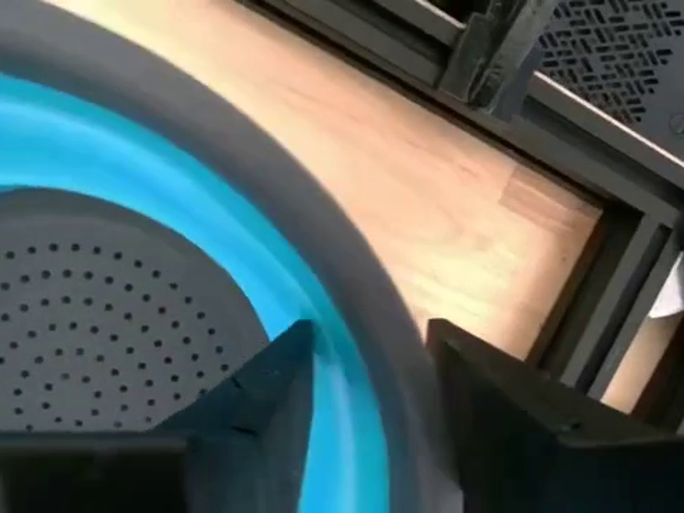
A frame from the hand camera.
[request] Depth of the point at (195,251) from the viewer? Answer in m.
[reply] Approximately 0.136m
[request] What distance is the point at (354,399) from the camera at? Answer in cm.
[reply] Approximately 10.1cm
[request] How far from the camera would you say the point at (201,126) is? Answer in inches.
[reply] Approximately 3.0in
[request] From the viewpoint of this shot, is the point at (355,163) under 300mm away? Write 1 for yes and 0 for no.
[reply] 1
